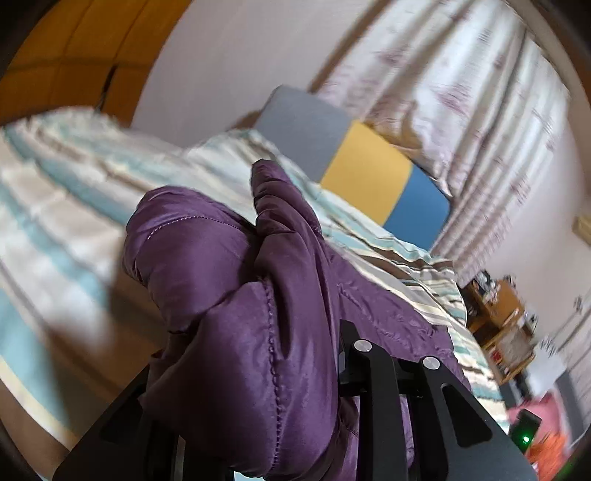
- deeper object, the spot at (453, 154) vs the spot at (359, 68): spot at (453, 154)
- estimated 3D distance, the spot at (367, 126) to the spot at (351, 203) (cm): 45.5
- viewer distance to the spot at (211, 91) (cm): 105.4
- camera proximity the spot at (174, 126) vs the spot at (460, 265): spot at (174, 126)
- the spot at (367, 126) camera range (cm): 105.0
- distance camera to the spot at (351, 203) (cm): 102.0
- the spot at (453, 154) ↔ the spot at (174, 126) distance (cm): 173.9
